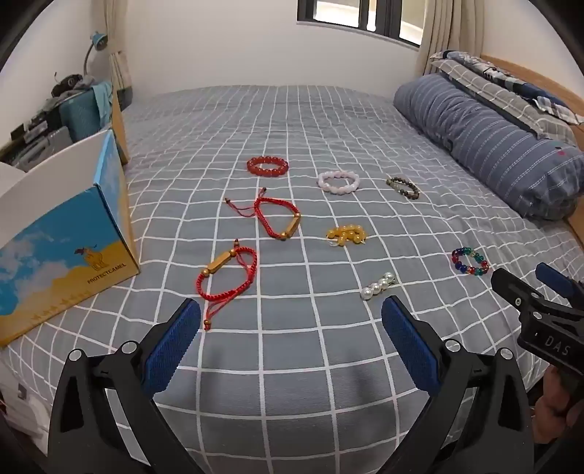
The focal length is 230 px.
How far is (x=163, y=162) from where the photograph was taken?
1.338 ft

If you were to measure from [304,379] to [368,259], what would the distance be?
0.15m

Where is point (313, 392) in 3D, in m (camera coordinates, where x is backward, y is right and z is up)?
(-0.135, 0.017, -0.111)

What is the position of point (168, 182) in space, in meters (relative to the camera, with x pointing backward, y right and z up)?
(-0.337, -0.211, 0.099)

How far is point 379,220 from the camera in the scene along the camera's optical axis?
0.950 feet

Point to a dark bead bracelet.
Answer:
(403, 187)

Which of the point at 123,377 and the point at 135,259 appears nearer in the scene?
the point at 123,377

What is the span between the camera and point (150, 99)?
867mm

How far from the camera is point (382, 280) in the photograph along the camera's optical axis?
0.21m

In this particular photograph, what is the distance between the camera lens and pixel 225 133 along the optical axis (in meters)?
0.55

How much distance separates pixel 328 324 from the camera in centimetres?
18.1

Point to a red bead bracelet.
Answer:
(267, 166)

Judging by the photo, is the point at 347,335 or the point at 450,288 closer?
the point at 347,335

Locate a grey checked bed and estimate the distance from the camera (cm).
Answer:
(292, 364), 15.2 cm

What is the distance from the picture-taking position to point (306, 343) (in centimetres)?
16.7

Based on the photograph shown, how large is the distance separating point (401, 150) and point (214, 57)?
40.87 inches

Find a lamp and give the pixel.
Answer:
(97,45)

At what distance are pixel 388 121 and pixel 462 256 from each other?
766 millimetres

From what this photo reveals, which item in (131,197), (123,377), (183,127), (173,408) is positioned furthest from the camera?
(183,127)

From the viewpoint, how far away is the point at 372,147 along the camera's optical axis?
533 mm

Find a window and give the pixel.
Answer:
(358,18)

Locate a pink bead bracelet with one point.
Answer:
[338, 182]

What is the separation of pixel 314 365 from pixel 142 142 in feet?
2.41
